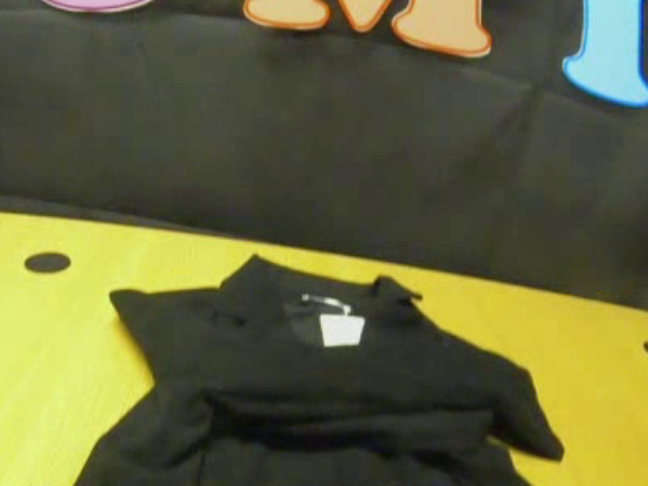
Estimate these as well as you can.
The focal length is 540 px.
How far back from the lens is the spot at pixel [486, 440] (cm)? Reply in plain English. -> Approximately 34.5 cm.
How far back from the lens is the spot at pixel [394, 235] (cm)? Reply in plain English. -> Approximately 77.5 cm.
How far back from the lens is the spot at pixel [22, 285] (cm)? Reply in plain English. -> Approximately 45.4 cm.
How far back from the lens is the spot at pixel [326, 258] (cm)? Reply in plain English. -> Approximately 66.3 cm.
How far back from the lens is the spot at pixel [174, 415] (cm)? Reply in plain English. -> Approximately 29.8 cm.
How far back from the lens is the spot at pixel [63, 101] (cm)? Reply in plain English. -> Approximately 67.7 cm.
From the spot at pixel [486, 440], how far is the spot at pixel [174, 415] (cm)? Reply in plain English. -> It's about 22.4 cm.
If you stretched a string from the spot at pixel [326, 258] straight to the spot at pixel [394, 235], how long would it be (cm)? Reply in plain English. -> Just about 15.5 cm.
